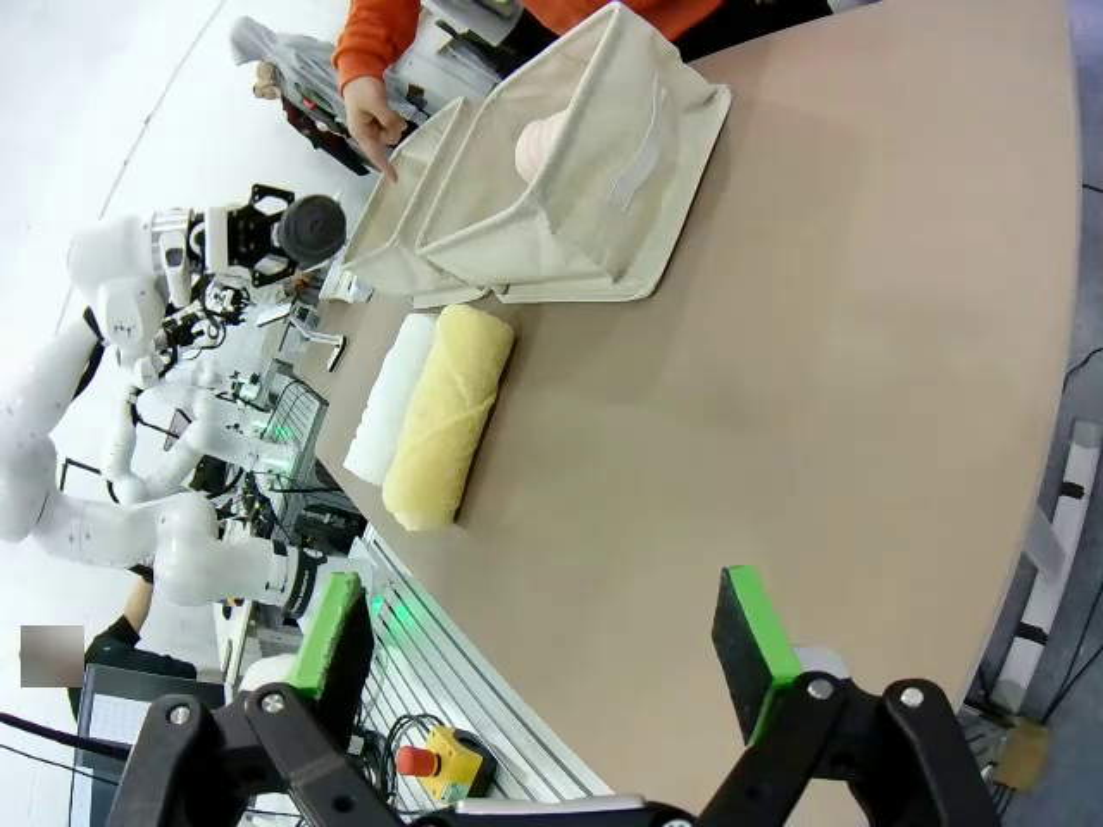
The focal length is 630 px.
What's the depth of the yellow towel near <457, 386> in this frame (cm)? It's roughly 59.1 cm from the lens.
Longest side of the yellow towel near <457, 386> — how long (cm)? Approximately 22.1 cm.
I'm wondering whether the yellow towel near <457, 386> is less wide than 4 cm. nope
